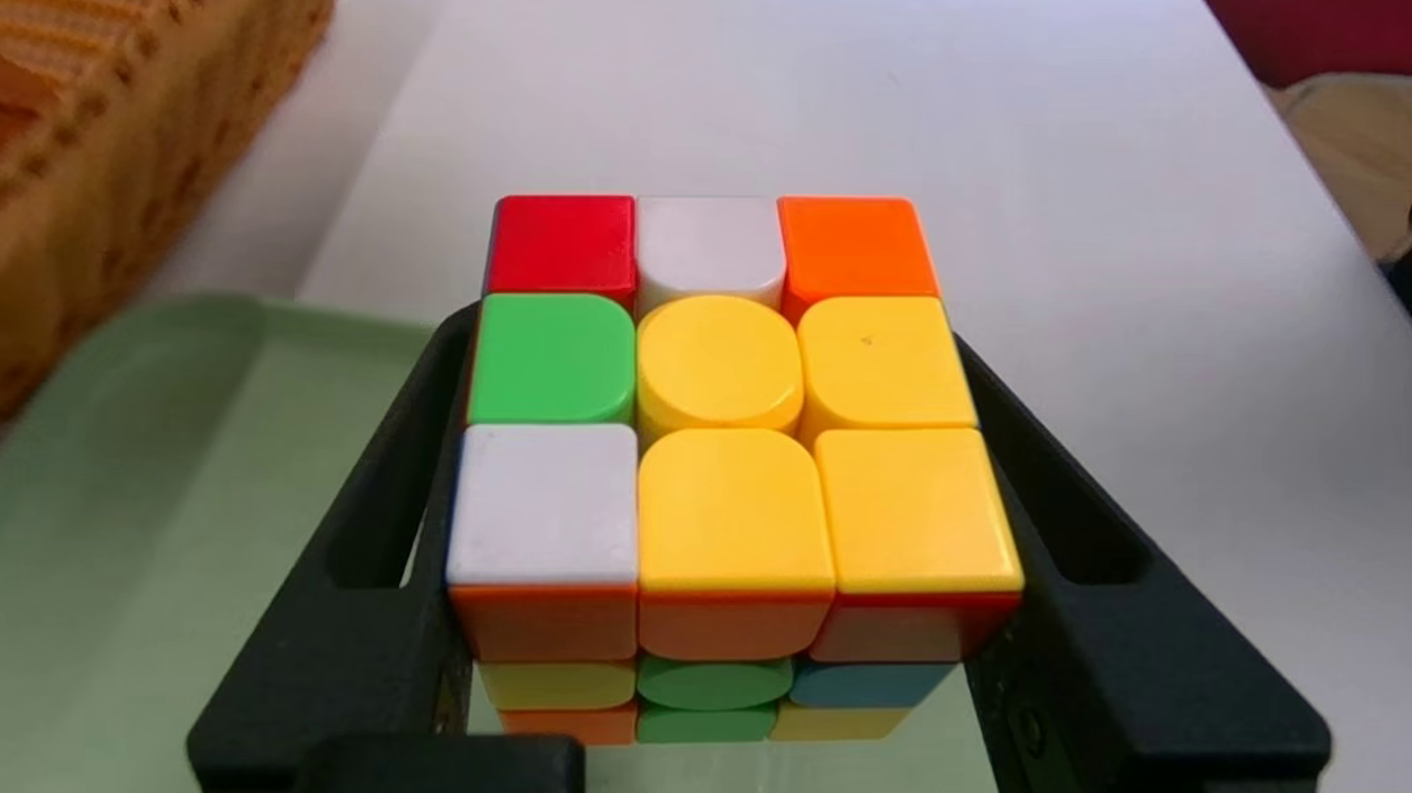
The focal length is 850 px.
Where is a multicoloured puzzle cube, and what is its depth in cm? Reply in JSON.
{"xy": [737, 562], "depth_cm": 8.4}
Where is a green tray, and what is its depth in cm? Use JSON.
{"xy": [16, 702], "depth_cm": 18.0}
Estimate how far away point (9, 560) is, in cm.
19.8
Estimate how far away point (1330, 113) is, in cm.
114.7
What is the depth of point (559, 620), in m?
0.089
